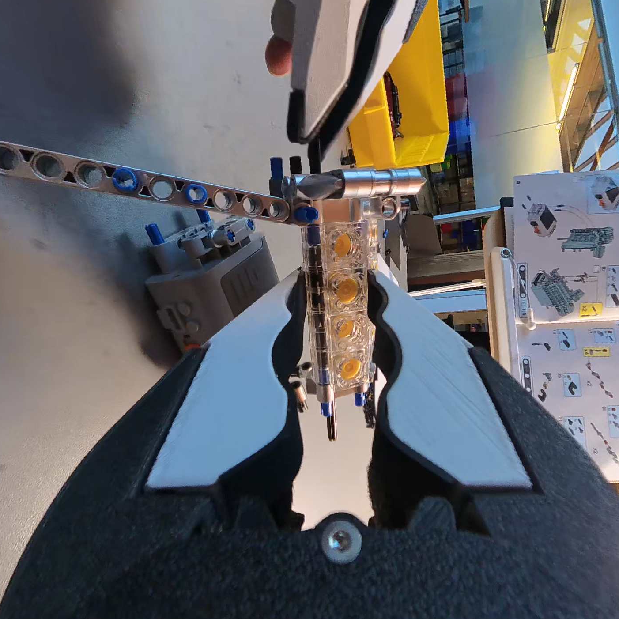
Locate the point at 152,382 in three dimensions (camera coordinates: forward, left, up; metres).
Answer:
(0.151, 0.062, -0.029)

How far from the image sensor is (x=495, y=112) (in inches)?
169.11

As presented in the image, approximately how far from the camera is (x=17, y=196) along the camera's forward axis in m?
0.115

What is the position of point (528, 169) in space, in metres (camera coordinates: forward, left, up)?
(4.055, -2.656, 1.685)

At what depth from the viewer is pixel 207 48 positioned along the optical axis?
0.199m

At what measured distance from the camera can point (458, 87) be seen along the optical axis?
4.595 meters

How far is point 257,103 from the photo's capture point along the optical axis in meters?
0.242

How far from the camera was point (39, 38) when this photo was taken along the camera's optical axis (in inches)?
4.87

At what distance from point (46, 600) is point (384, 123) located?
425mm

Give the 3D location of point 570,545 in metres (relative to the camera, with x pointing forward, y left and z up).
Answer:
(0.051, -0.041, -0.037)

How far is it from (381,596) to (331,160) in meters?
0.363

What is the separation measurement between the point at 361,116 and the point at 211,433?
0.406 metres

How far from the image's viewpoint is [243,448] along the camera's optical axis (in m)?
0.070

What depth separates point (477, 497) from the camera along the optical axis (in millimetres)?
59

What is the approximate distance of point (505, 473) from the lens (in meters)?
0.062

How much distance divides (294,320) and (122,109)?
0.115m
